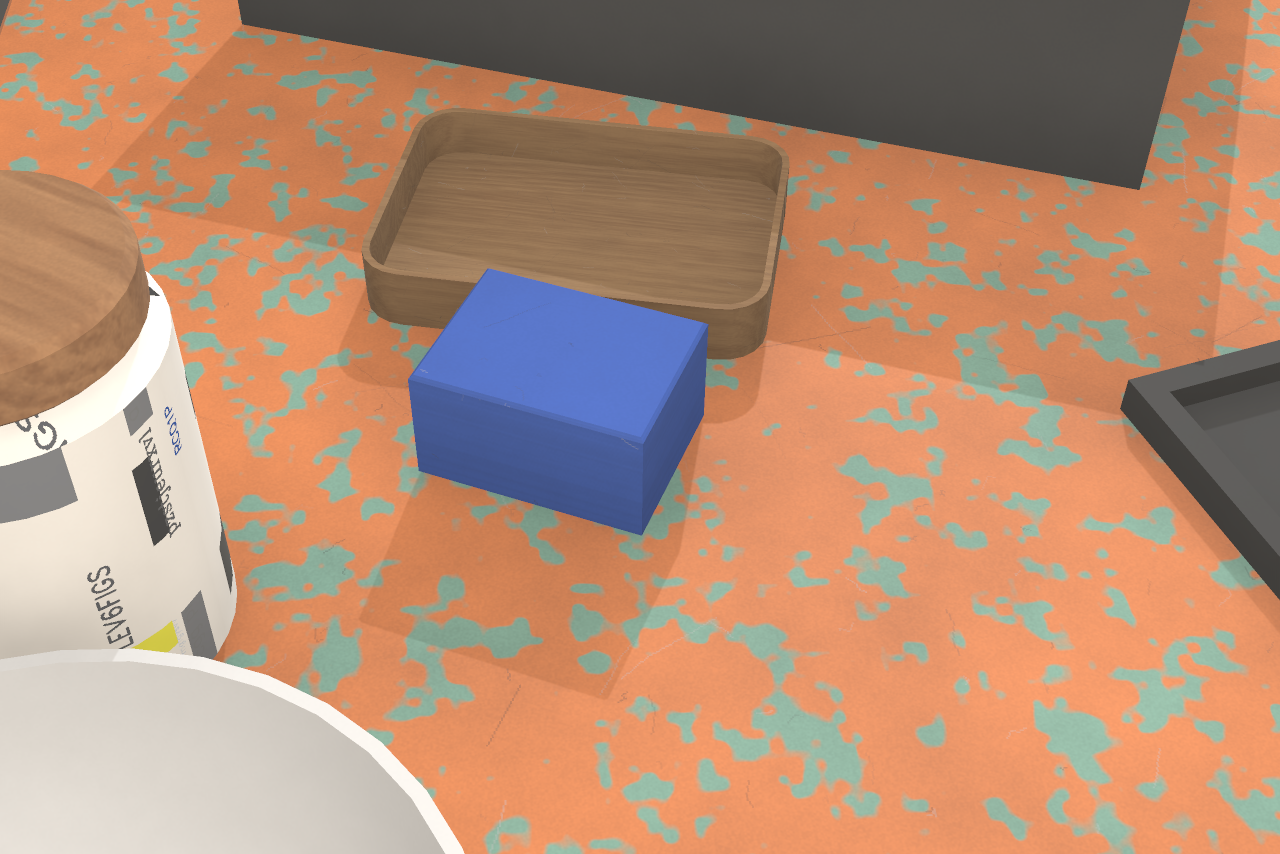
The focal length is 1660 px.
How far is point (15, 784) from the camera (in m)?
0.318
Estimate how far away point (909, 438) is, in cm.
42.3
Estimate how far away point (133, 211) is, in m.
0.489
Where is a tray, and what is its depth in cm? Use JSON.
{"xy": [582, 219], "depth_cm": 48.3}
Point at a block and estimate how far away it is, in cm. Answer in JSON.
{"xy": [560, 399], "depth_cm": 38.4}
